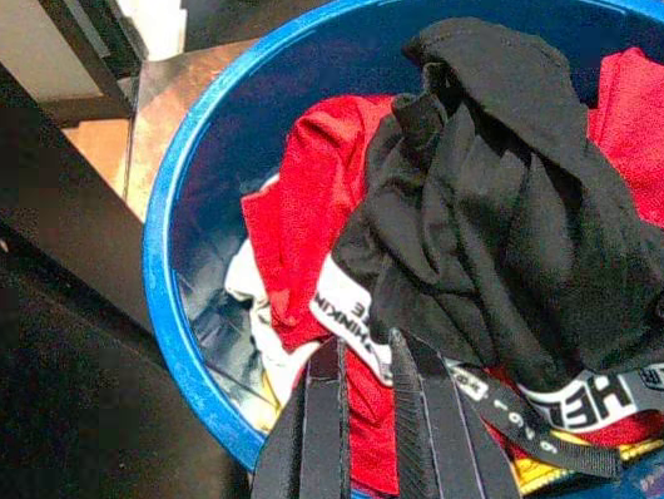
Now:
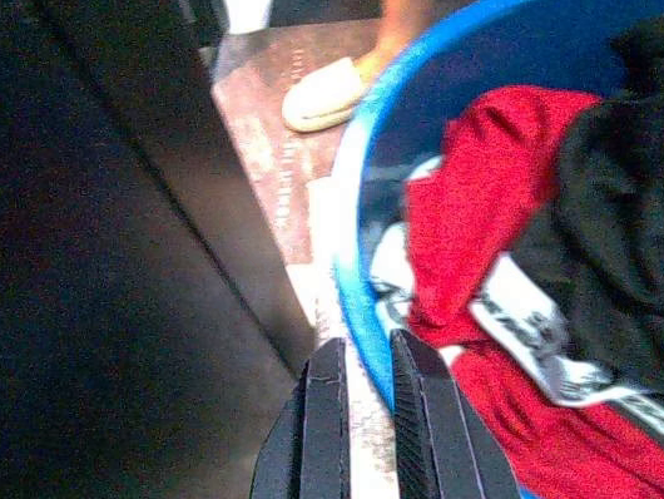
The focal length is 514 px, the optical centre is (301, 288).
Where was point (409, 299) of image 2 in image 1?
[266, 304]
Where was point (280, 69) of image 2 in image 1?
[199, 91]
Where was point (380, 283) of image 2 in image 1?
[235, 294]
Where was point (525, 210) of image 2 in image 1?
[349, 209]
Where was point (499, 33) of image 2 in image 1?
[309, 50]
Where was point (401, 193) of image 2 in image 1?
[243, 209]
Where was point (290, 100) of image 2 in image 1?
hidden
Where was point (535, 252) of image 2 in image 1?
[350, 248]
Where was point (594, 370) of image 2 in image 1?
hidden
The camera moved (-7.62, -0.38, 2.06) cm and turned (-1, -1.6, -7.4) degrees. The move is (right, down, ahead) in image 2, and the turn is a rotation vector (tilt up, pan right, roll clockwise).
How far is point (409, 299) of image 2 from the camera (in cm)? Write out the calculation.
Same point in image 1: (266, 304)
Lens distortion: small
Without the rotation = (266, 304) rotated by (1, 1.6, 7.4) degrees = (279, 291)
Parallax in x = 279 - 409 = -130 px
Pixels from centre = 279 - 301 = -22 px
Depth = (focal length × move right - pixels from centre × move ahead) / parallax = (514 × (-7.62) - (-22) × 2.06) / (-130) = (-3916.68 - (-45.32)) / (-130) = -3871.36 / (-130) = 29.8 cm
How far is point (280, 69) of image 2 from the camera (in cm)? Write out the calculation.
Same point in image 1: (199, 91)
Lens distortion: small
Without the rotation = (199, 91) rotated by (1, 1.6, 7.4) degrees = (240, 71)
Parallax in x = 240 - 280 = -40 px
Pixels from centre = 240 - 301 = -61 px
Depth = (focal length × move right - pixels from centre × move ahead) / parallax = (514 × (-7.62) - (-61) × 2.06) / (-40) = (-3916.68 - (-125.66)) / (-40) = -3791.02 / (-40) = 94.8 cm
